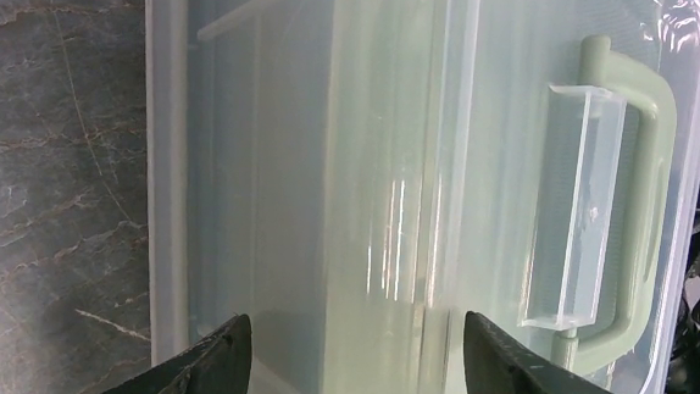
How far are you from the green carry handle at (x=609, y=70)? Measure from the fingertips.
13.2 centimetres from the fingertips.
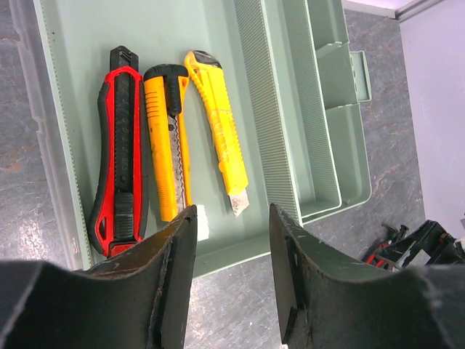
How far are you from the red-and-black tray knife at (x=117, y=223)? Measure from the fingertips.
9.8 centimetres from the fingertips.
